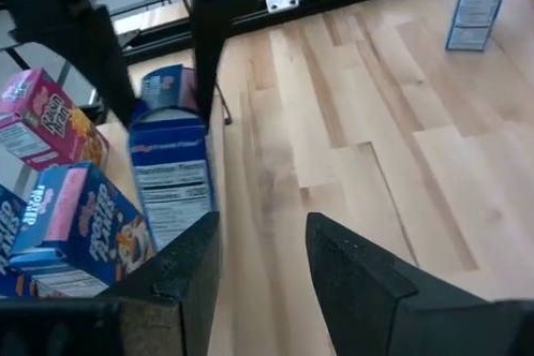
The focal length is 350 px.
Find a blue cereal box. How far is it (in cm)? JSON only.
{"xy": [85, 242], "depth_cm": 21.9}
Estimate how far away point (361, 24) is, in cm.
51.1
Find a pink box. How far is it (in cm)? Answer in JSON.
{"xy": [42, 127], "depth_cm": 32.2}
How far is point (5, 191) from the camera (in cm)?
26.7
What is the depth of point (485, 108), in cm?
37.0
